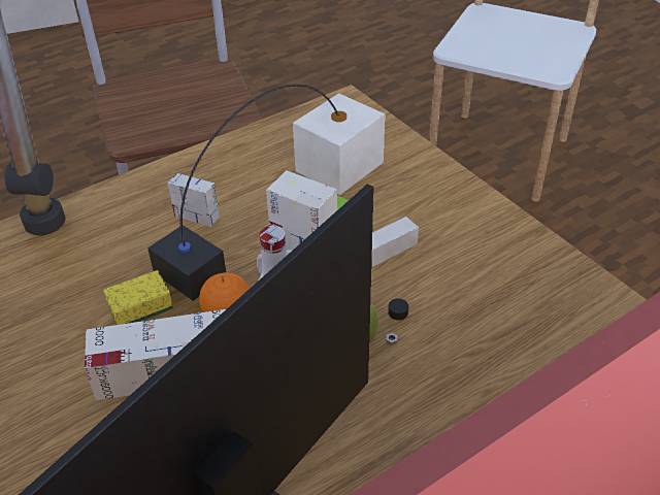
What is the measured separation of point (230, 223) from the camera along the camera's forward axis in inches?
54.06

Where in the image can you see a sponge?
(138,298)

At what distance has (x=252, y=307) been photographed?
2.192ft

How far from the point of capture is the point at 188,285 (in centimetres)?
121.4

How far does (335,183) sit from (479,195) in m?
0.263

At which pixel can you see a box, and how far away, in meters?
(196,199), 1.334 meters

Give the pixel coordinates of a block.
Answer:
(393, 239)

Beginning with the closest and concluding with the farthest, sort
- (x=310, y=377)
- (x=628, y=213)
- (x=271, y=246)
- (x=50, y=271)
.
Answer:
(x=310, y=377) → (x=271, y=246) → (x=50, y=271) → (x=628, y=213)

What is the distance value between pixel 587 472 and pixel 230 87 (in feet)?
6.338

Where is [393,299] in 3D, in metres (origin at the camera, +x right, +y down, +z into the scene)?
(0.099, 0.081, 1.210)

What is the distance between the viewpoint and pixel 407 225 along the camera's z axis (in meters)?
1.300

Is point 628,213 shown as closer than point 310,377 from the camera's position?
No

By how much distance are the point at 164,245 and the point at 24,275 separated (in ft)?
0.822

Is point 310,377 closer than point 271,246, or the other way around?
point 310,377

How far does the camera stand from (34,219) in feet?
4.385

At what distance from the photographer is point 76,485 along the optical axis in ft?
1.855

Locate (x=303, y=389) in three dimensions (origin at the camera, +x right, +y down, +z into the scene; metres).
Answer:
(-0.028, 0.151, 0.828)

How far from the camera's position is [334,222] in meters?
0.729

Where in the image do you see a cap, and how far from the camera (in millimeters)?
(398, 308), 1196 millimeters

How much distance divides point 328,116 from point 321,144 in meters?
0.067

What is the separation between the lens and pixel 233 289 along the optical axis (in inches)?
45.66
